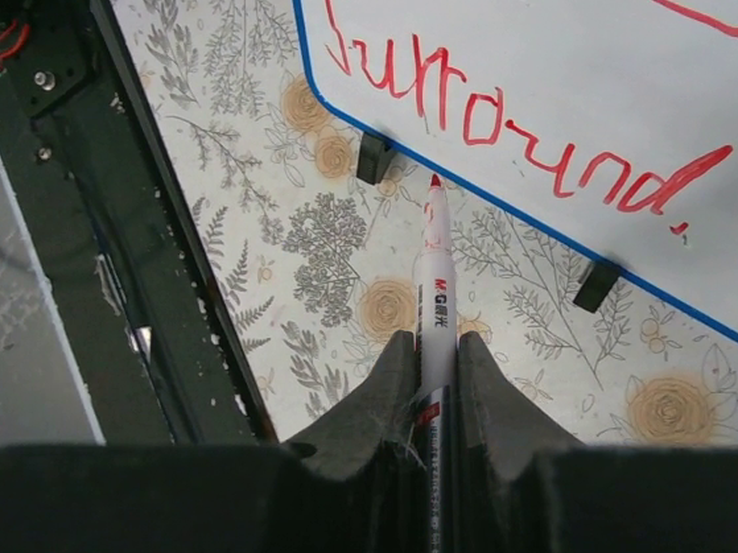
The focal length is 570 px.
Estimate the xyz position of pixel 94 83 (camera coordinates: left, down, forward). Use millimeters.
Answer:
(205, -145, 456)

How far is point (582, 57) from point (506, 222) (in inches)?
5.10

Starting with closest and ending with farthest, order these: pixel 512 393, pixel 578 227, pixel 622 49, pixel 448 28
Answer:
1. pixel 512 393
2. pixel 622 49
3. pixel 448 28
4. pixel 578 227

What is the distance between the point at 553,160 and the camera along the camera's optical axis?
25.5 centimetres

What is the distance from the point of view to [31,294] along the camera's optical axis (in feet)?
1.567

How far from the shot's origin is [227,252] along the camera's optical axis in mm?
408

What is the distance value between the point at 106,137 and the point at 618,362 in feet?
1.290

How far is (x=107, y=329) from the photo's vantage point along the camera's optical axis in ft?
1.466

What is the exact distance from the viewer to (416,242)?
352 mm

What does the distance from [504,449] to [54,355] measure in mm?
473

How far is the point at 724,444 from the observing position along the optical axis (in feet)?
0.963

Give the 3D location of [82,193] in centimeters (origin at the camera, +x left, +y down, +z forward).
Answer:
(21.3, -6.3, 45.7)

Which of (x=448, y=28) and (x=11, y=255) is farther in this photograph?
(x=11, y=255)

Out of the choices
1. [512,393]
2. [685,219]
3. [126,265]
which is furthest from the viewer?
[126,265]

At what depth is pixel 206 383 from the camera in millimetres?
414

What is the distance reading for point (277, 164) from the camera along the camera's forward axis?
392mm

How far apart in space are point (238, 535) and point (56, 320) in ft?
1.617

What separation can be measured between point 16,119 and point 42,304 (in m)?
0.147

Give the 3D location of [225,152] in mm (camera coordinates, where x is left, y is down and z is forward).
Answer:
(98, -86, 409)

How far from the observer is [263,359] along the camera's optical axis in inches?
15.61

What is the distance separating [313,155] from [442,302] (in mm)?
265

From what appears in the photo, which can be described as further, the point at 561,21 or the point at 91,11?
the point at 91,11

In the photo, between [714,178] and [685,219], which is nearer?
[714,178]
